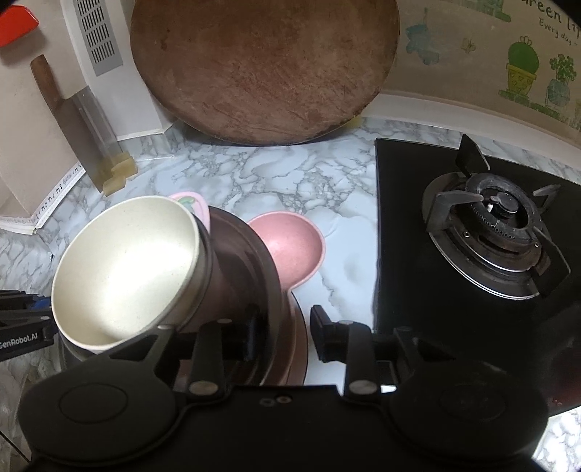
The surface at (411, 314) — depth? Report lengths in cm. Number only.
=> 21.3
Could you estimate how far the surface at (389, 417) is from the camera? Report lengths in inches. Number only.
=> 1.8
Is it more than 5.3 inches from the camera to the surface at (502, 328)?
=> Yes.
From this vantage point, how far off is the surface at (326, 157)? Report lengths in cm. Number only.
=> 38.2
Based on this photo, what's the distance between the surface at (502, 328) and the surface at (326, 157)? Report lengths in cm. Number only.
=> 32.1
